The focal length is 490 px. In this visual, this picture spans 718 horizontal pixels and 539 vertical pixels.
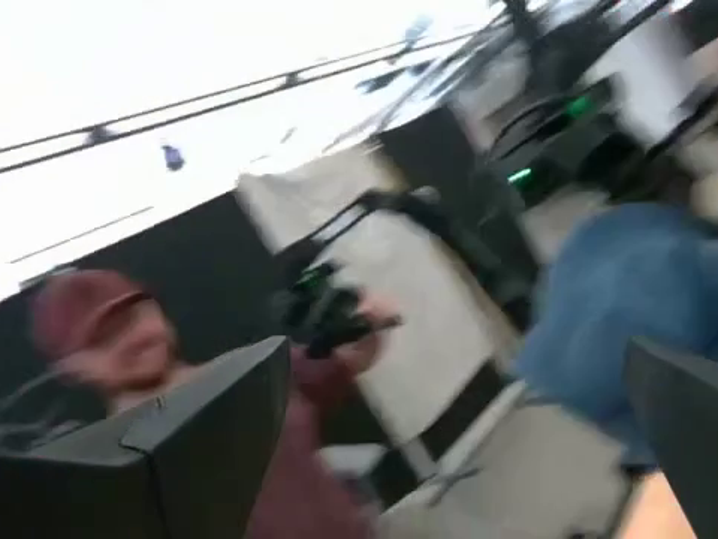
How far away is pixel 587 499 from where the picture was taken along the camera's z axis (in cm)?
163.5

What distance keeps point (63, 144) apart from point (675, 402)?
120.29 inches

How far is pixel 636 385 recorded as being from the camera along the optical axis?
96 millimetres

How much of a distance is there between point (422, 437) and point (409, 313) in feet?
2.02

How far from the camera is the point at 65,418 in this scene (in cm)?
184.9

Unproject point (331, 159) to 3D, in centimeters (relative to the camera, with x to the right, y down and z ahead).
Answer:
(-13.6, -57.4, 255.5)

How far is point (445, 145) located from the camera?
3.03 m

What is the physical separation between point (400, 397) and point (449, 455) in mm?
397

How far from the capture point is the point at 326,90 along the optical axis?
3715 millimetres

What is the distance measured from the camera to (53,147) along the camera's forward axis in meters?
2.60

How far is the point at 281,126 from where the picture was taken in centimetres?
341.1

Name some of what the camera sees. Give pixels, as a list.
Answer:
- red cap (72, 307)

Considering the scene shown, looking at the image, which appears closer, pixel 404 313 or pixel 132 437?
pixel 132 437

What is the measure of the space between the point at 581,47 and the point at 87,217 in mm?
2697

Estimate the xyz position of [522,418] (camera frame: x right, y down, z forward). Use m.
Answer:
(0.860, 0.779, 2.446)

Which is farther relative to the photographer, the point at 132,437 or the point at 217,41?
the point at 217,41

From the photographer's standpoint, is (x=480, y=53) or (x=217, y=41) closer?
(x=217, y=41)

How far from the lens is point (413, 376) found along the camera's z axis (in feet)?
7.88
